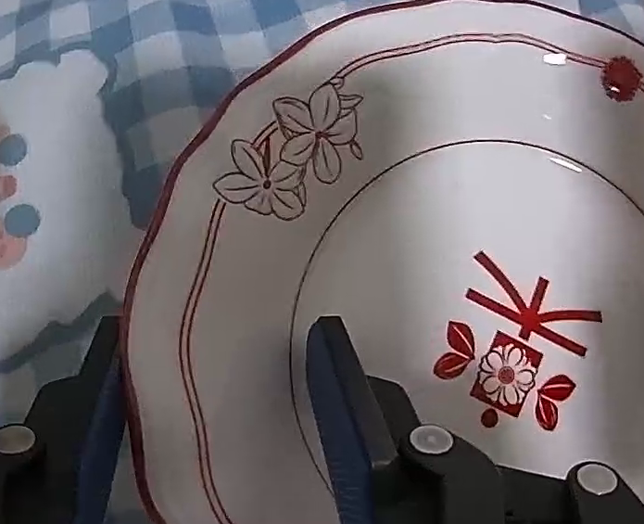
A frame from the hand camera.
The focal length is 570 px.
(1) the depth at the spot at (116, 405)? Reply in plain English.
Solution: The spot at (116, 405) sits 3.7in from the camera.
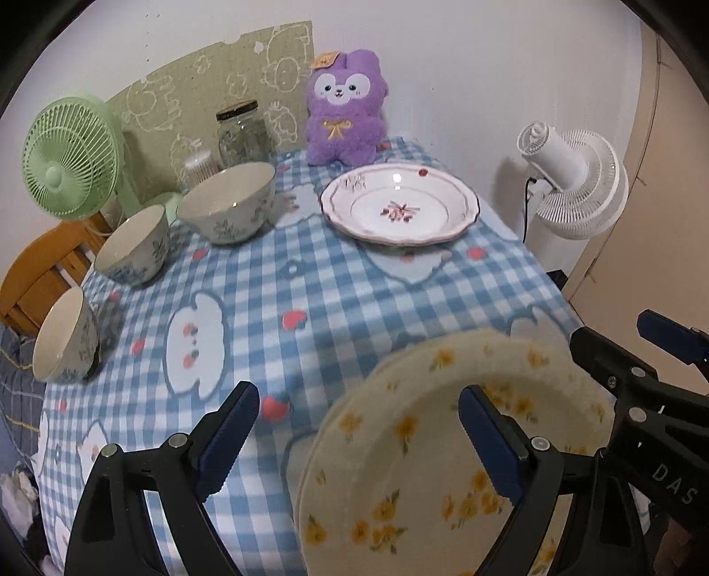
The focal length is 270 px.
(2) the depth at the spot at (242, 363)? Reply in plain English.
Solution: The spot at (242, 363) sits 8.2in from the camera.
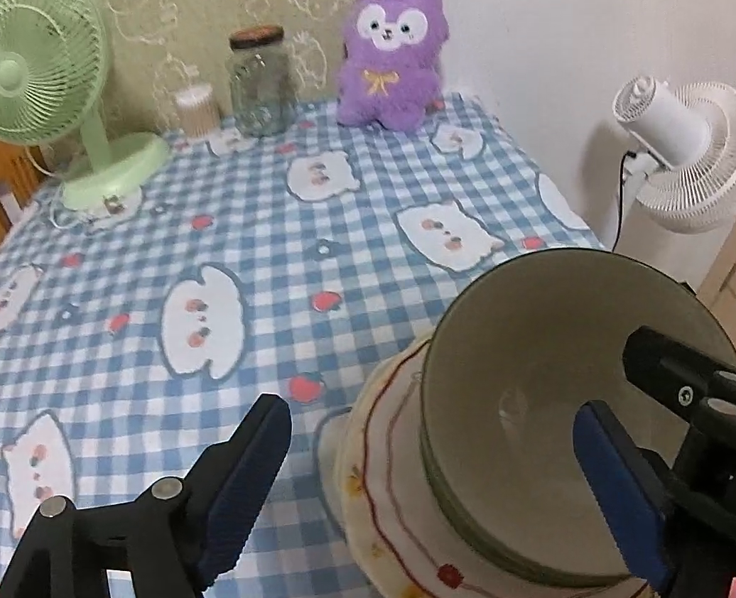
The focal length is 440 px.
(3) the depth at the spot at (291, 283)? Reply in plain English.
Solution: The spot at (291, 283) sits 14.2in from the camera.
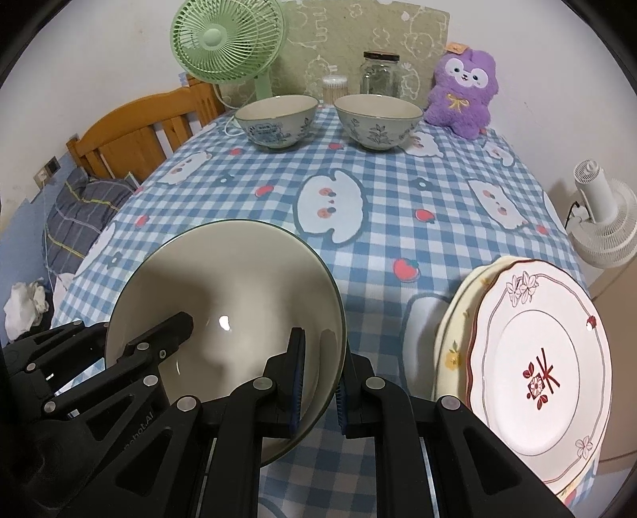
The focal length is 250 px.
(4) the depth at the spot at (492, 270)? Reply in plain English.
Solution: The spot at (492, 270) sits 5.8in from the camera.
